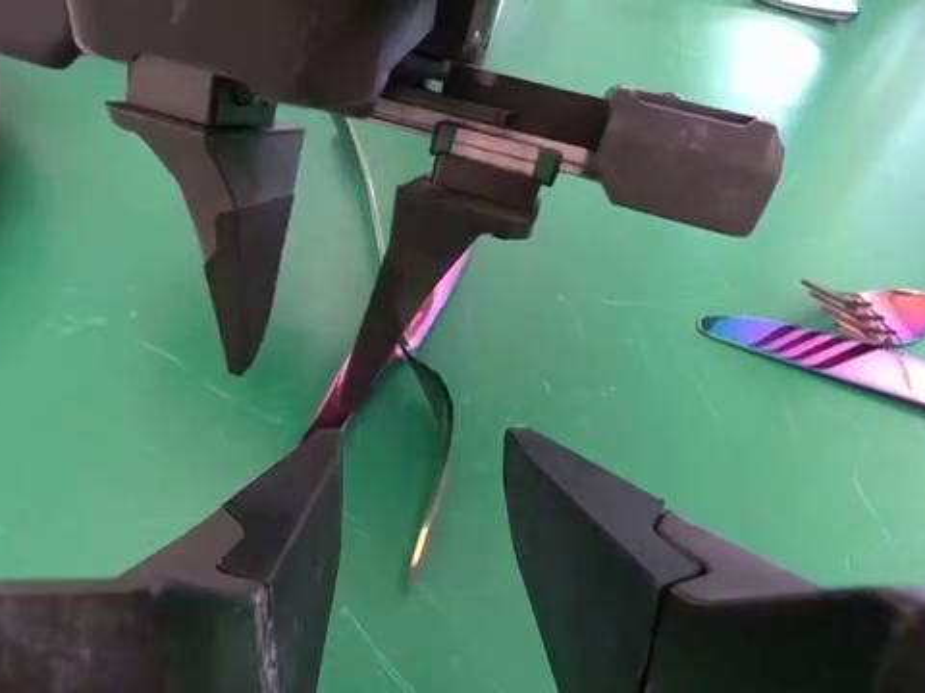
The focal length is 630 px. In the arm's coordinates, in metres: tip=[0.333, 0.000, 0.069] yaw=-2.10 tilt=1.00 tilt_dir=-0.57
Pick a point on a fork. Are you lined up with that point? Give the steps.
Fork: pixel (891, 316)
Going straight down, the gripper lands at: (398, 588)
Offset right in the image ≈ 0.179 m
Offset up in the image ≈ 0.093 m
Image right, in the arm's axes = (cos(yaw), sin(yaw)) = (cos(-2.10), sin(-2.10)) = (-0.505, -0.863)
Image up, in the arm's axes = (-sin(yaw), cos(yaw)) = (0.863, -0.505)
Move = offset right · image right + offset up · image up = 0.179 · (-0.505, -0.863) + 0.093 · (0.863, -0.505) = (-0.010, -0.201) m
Goal = tip + move = (0.333, 0.000) + (-0.010, -0.201) = (0.323, -0.201) m
Length of the move = √((-0.010)² + (-0.201)²) = 0.201 m
Lined up (within 0.02 m)? 0.201 ≥ 0.02, so no
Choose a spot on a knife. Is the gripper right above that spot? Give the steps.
Knife: pixel (920, 382)
Going straight down, the gripper lands at: (398, 588)
Offset right in the image ≈ 0.180 m
Offset up in the image ≈ 0.068 m
Image right, in the arm's axes = (cos(yaw), sin(yaw)) = (cos(-2.10), sin(-2.10)) = (-0.505, -0.863)
Image up, in the arm's axes = (-sin(yaw), cos(yaw)) = (0.863, -0.505)
Move = offset right · image right + offset up · image up = 0.180 · (-0.505, -0.863) + 0.068 · (0.863, -0.505) = (-0.032, -0.190) m
Goal = tip + move = (0.333, 0.000) + (-0.032, -0.190) = (0.301, -0.190) m
Length of the move = √((-0.032)² + (-0.190)²) = 0.193 m
Lined up (within 0.02 m)? 0.193 ≥ 0.02, so no
